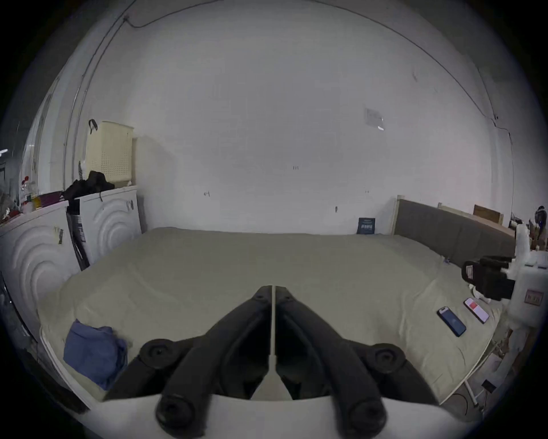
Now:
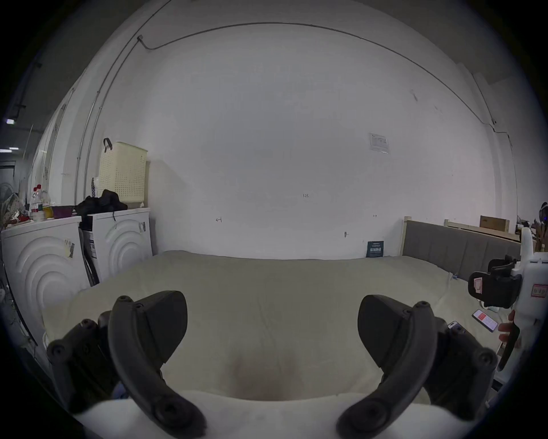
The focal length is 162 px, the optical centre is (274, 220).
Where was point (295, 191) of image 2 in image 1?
[285, 164]
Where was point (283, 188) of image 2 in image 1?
[272, 160]
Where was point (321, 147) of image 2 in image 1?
[313, 119]
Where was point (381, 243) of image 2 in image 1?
[372, 220]
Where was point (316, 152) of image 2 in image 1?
[308, 124]
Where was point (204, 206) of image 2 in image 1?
[192, 180]
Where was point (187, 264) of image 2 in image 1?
[174, 240]
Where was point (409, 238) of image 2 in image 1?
[401, 217]
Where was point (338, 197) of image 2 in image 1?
[330, 170]
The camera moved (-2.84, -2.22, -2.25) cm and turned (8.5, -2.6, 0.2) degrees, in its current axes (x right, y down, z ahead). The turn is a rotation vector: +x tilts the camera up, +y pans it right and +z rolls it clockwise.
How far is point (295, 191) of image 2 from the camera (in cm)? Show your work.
In image 1: (285, 164)
Lens distortion: small
Without the rotation = (285, 164) rotated by (-8.5, 2.6, -0.2) degrees = (292, 190)
Disparity in x = 292 - 295 = -3 px, too small to triangulate
Estimated depth ≈ 117.3 cm
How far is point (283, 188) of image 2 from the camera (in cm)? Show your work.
In image 1: (272, 160)
Lens distortion: small
Without the rotation = (272, 160) rotated by (-8.5, 2.6, -0.2) degrees = (279, 186)
Disparity in x = 279 - 283 = -4 px, too small to triangulate
Estimated depth ≈ 117.1 cm
